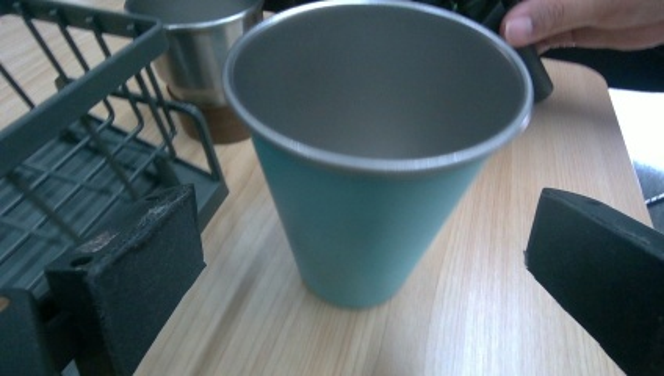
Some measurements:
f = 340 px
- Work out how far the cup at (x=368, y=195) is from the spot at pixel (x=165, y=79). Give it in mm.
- 176 mm or so.
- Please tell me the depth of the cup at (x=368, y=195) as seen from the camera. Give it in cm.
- Estimated at 8.1 cm.
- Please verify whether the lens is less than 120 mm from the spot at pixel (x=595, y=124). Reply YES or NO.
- NO.
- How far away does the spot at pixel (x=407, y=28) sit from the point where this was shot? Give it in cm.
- 12.7 cm, roughly.
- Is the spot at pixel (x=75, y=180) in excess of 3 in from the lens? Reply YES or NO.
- YES.
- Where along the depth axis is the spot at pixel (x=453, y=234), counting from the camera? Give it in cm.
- It's roughly 19.3 cm from the lens.
